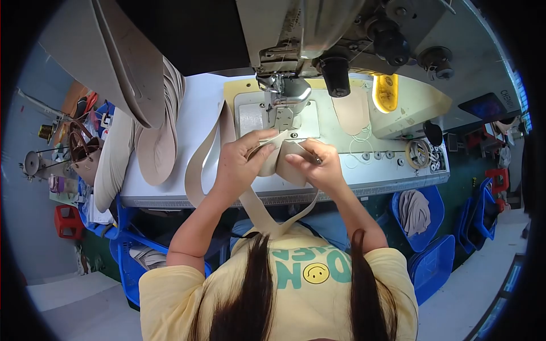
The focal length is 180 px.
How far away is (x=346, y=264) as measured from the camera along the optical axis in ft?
0.72

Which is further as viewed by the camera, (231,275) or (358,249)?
(358,249)

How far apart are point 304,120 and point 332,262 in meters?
0.32

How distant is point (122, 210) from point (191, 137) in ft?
1.20

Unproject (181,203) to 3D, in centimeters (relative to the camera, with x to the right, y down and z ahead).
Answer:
(-24.1, 8.2, 42.8)

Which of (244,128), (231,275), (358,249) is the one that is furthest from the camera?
(244,128)

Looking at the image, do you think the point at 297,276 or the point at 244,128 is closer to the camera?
the point at 297,276

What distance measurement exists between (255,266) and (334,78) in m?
0.23

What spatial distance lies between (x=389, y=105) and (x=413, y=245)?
135.6 centimetres

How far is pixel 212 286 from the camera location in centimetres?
18.7

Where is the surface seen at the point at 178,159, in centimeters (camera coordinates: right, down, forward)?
(-25.2, -4.0, 43.5)

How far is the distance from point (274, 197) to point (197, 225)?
0.650 ft

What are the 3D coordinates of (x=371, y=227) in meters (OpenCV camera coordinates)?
(0.212, 0.112, 0.305)

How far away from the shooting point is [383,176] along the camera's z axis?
0.40 metres

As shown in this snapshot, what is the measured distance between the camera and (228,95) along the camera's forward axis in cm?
43.1

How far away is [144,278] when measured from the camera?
206mm

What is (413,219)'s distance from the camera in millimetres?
955

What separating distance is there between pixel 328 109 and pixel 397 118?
0.609 feet

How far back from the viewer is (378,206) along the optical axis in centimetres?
112.4

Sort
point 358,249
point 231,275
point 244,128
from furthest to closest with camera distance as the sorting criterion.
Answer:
point 244,128, point 358,249, point 231,275

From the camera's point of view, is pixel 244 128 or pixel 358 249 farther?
pixel 244 128

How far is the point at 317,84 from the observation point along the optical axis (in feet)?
1.38

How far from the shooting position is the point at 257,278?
0.20 metres
